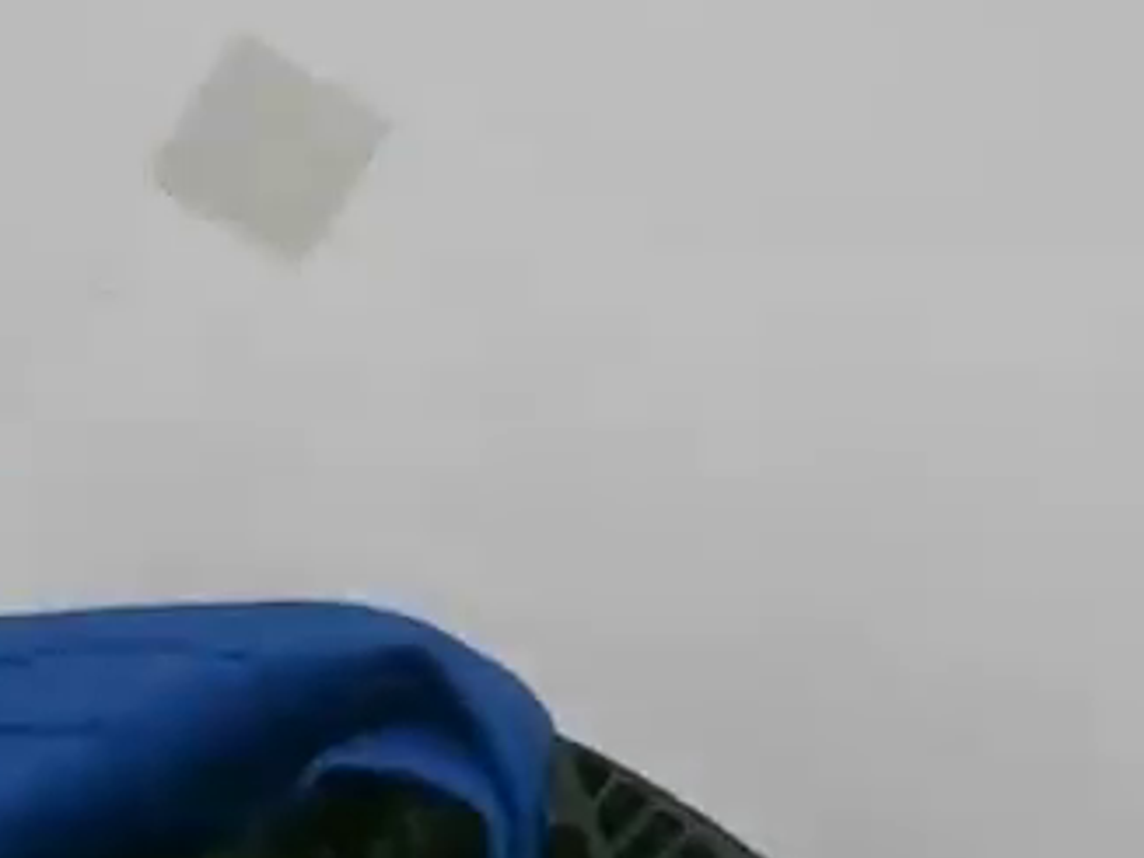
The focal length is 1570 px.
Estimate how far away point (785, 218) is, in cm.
58.1
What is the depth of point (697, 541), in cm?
60.0
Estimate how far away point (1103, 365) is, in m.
0.619
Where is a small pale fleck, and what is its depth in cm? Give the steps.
Location: (267, 152)
Edges: (191, 103), (348, 195)
Span in pixels = √((348 - 191)² + (195 - 103)²) = 182 px
Real span ≈ 5.9 cm
Distance = focal length · real span / span in pixels = 1570 · 5.9 / 182 = 50.9 cm
